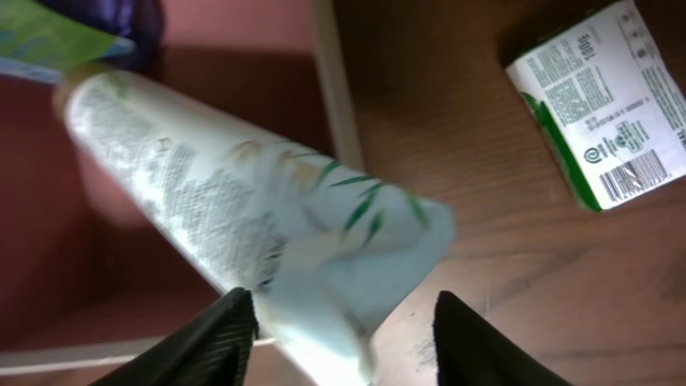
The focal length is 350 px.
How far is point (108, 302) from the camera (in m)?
0.225
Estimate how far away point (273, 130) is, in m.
0.211
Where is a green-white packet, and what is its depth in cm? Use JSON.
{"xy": [592, 79], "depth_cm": 16.0}
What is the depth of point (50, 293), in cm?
19.7
